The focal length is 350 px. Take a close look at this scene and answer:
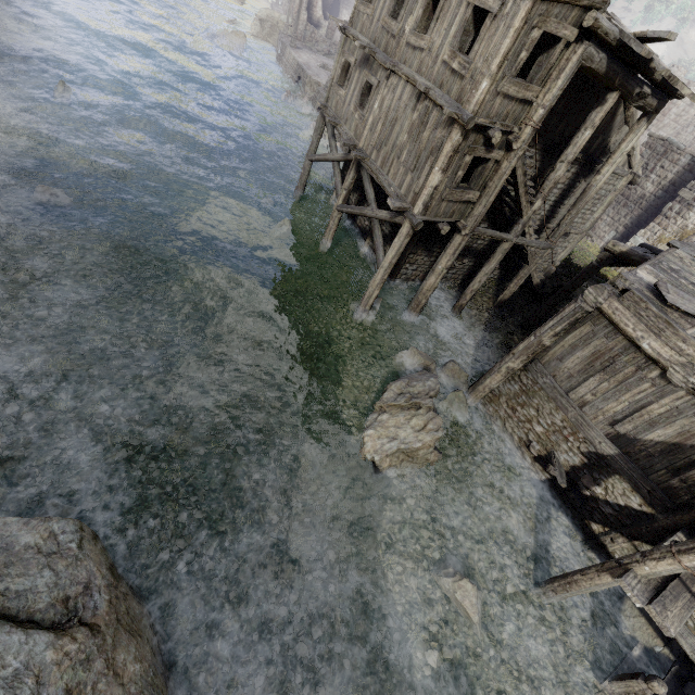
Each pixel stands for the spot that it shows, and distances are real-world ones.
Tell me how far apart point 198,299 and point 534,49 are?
42.6ft

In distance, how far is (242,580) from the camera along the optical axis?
6.94 meters

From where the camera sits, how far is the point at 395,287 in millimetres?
15922

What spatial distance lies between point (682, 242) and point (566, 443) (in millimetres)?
5868

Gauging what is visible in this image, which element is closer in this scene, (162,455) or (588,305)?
(162,455)

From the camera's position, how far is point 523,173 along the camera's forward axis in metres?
11.0

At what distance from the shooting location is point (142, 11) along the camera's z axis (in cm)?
3519

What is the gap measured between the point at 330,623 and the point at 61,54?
107 feet

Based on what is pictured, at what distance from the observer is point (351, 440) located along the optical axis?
994 centimetres

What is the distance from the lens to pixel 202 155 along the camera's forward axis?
19219mm

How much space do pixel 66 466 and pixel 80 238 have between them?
8385mm

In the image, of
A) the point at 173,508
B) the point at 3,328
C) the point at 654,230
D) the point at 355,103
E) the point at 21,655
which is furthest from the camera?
the point at 654,230

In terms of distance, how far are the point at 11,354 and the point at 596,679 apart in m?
15.2

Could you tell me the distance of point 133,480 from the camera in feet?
24.6

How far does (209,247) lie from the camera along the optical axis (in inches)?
553

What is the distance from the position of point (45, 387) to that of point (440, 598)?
10352 millimetres

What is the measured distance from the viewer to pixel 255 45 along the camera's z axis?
138ft

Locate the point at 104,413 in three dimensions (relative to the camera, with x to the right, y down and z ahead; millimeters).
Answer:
(-5751, 1557, 8234)

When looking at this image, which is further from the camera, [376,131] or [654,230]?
[654,230]

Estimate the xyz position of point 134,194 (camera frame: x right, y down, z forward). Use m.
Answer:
(-8.96, -6.41, 14.59)

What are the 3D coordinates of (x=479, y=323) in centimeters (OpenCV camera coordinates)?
(584, -108, 1538)

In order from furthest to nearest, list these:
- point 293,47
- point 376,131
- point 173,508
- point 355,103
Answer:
point 293,47 → point 355,103 → point 376,131 → point 173,508

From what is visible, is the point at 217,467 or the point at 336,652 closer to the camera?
the point at 336,652
